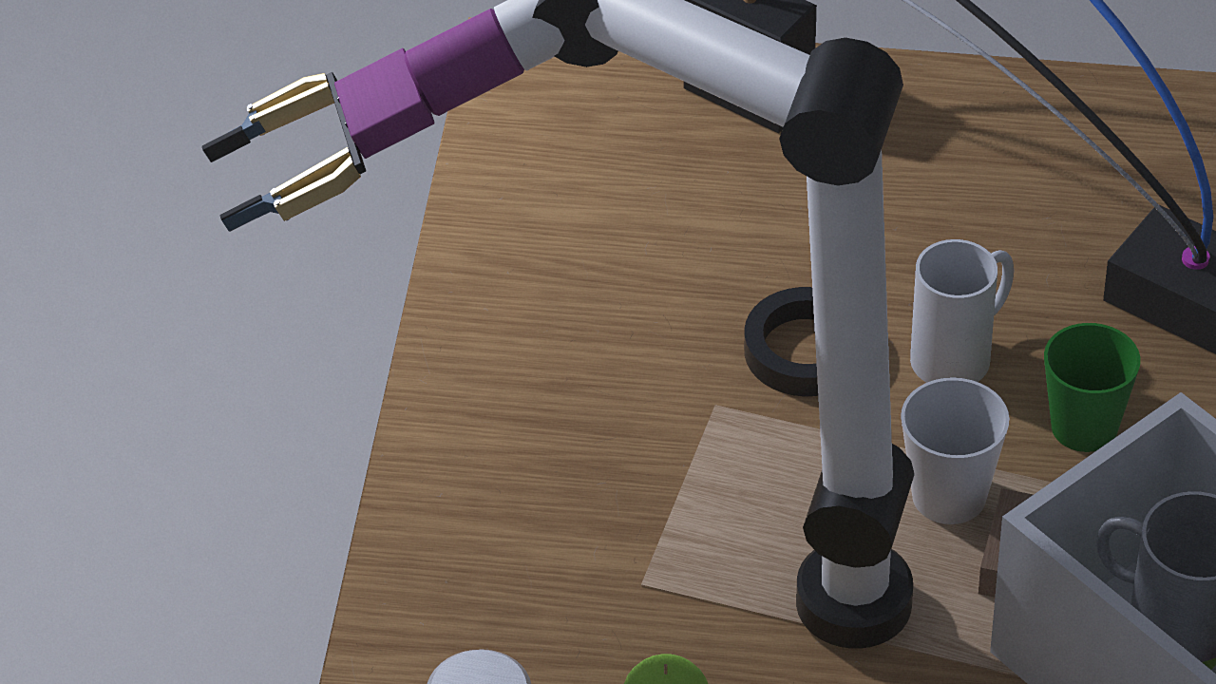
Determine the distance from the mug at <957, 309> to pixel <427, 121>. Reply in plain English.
They're about 54 cm apart.

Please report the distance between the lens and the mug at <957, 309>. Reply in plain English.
About 327 cm.

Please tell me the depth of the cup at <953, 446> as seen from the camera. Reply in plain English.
About 326 cm from the camera.

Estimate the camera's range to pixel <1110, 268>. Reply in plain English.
The depth is 338 cm.

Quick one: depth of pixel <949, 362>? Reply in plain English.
It's about 332 cm away.

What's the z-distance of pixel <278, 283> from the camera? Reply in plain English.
It's roughly 467 cm from the lens.

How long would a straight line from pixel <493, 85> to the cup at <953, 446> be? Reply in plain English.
Roughly 54 cm.

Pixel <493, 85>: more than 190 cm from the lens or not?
Yep

